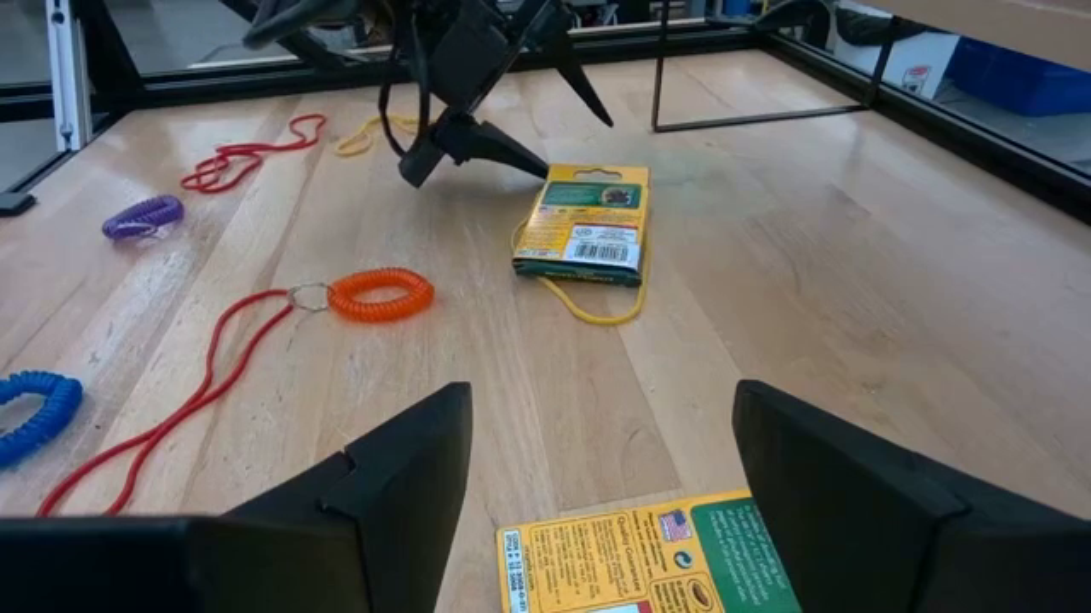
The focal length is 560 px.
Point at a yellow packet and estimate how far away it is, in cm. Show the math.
Pixel: (582, 240)
Endpoints: (530, 217), (644, 227)
Size in the image = sqrt((644 - 530)^2 + (227 - 217)^2) = 114 px
Actual size ≈ 7.1 cm
Depth = focal length * actual size / size in the image = 560 * 7.1 / 114 = 34.9 cm
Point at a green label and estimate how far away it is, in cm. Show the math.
Pixel: (577, 194)
Endpoints: (546, 192), (640, 196)
Size in the image = sqrt((640 - 546)^2 + (196 - 192)^2) = 94 px
Actual size ≈ 6.1 cm
Depth = focal length * actual size / size in the image = 560 * 6.1 / 94 = 36.3 cm
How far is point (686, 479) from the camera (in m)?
0.213
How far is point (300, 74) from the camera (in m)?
0.616
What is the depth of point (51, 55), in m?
0.527
